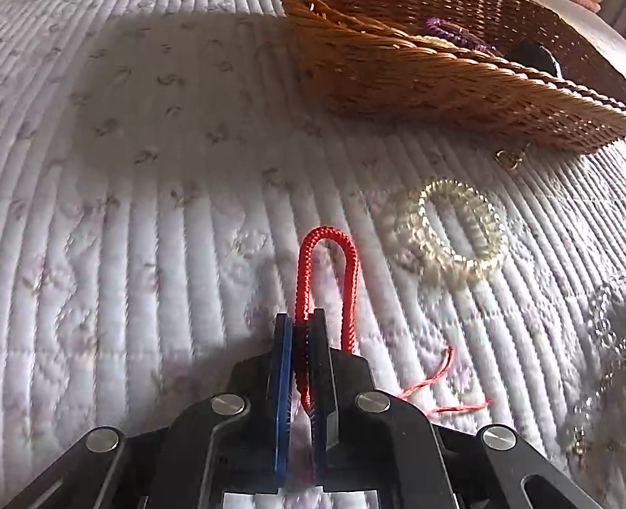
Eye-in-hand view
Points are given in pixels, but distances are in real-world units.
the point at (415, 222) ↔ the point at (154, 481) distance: 145 millimeters
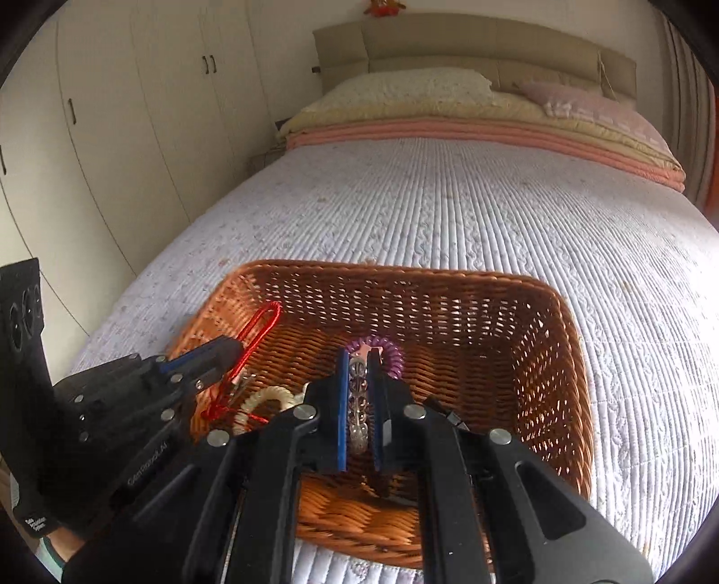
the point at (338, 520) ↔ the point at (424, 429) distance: 78 millimeters
